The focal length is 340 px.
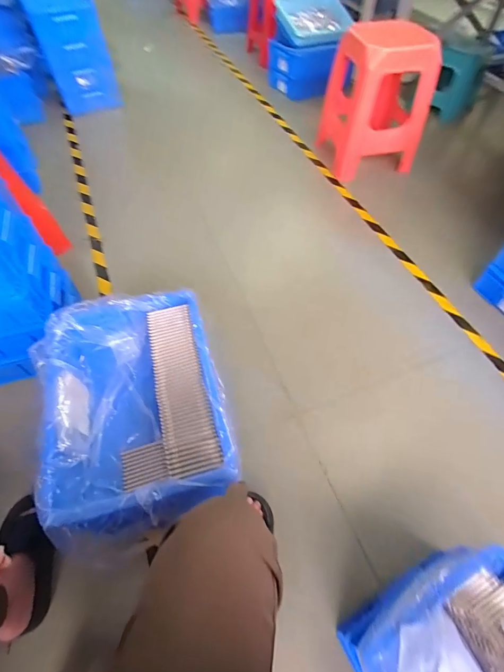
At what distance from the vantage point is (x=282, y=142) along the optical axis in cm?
206.9

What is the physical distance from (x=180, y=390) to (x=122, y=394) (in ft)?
0.518

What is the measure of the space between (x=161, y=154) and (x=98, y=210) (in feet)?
2.766

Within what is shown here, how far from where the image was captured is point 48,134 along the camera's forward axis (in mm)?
1624

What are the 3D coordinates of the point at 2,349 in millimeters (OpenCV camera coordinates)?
(-640, 35, 863)

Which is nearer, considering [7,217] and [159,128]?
[7,217]

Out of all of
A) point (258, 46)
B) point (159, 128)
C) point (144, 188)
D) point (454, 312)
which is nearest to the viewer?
point (454, 312)

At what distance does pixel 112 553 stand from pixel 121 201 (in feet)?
4.243

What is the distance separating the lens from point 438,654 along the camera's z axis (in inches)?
18.86

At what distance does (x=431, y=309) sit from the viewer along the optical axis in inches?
40.81

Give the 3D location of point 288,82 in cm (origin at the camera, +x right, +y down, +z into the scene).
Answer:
(20.3, -139.6, 185.2)

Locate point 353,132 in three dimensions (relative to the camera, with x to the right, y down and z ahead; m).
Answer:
(0.405, -0.808, 1.341)

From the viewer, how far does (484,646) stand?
1.735 ft

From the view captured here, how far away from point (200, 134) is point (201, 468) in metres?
2.064

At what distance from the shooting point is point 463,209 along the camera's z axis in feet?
5.167

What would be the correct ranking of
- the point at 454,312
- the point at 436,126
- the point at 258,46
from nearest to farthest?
the point at 454,312
the point at 436,126
the point at 258,46

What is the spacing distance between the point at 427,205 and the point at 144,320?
62.50 inches

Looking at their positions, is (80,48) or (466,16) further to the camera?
(466,16)

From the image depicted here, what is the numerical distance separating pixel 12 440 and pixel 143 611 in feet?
2.741

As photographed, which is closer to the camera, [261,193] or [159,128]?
[159,128]

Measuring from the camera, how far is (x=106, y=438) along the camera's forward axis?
2.181 ft

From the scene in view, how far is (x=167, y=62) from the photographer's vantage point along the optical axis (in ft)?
5.728

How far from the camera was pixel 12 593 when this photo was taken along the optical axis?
0.603m
